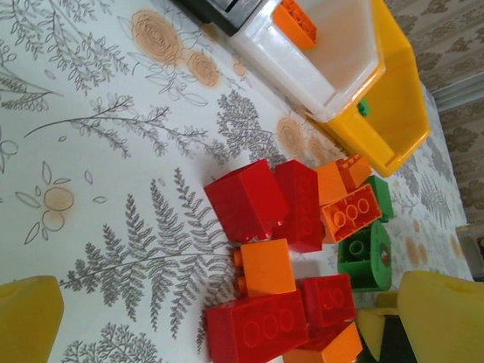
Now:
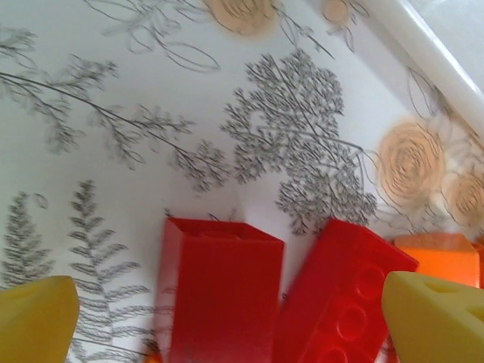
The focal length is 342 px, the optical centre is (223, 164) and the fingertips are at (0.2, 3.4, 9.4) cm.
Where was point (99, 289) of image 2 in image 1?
[200, 224]
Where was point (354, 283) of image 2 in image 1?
[300, 187]
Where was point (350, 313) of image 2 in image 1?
[304, 200]
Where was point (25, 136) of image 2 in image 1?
[145, 149]
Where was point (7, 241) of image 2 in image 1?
[155, 207]
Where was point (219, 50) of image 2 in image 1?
[204, 94]
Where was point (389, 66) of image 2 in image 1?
[267, 92]
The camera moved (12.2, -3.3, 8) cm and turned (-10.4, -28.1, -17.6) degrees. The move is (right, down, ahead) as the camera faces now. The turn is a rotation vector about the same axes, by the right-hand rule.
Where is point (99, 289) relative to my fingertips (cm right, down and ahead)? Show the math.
In image 1: (200, 224)
Lens distortion: small
With the camera's turn undone = (200, 224) rotated by (10.4, 28.1, 17.6) degrees = (364, 180)
Disparity in x = 364 - 99 = 265 px
Pixels from centre = 364 - 223 = 141 px
Depth = (focal length × move right - pixels from centre × move ahead) / disparity = (342 × 12.2 - 141 × 8) / 265 = (4172.4 - 1128) / 265 = 3044.4 / 265 = 11.5 cm
Right of the camera = (x - centre x) × depth / focal length = (99 - 223) × 11.5 / 342 = -4.2 cm
Down from the camera = (y - centre y) × depth / focal length = (289 - 164) × 11.5 / 342 = 4.2 cm
Offset = (right, down, depth) - fingertips = (-4.2, 4.2, 11.5) - (0.2, 3.4, 9.4) = (-4.4, 0.8, 2.1) cm
Between the fingers? no
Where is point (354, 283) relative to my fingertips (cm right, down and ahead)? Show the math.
In image 1: (300, 187)
Lens distortion: small
With the camera's turn undone = (300, 187) rotated by (10.4, 28.1, 17.6) degrees = (510, 182)
Disparity in x = 510 - 354 = 156 px
Pixels from centre = 510 - 223 = 287 px
Depth = (focal length × move right - pixels from centre × move ahead) / disparity = (342 × 12.2 - 287 × 8) / 156 = (4172.4 - 2296) / 156 = 1876.4 / 156 = 12.0 cm
Right of the camera = (x - centre x) × depth / focal length = (354 - 223) × 12.0 / 342 = 4.6 cm
Down from the camera = (y - centre y) × depth / focal length = (283 - 164) × 12.0 / 342 = 4.2 cm
Offset = (right, down, depth) - fingertips = (4.6, 4.2, 12.0) - (0.2, 3.4, 9.4) = (4.4, 0.8, 2.6) cm
Between the fingers? no
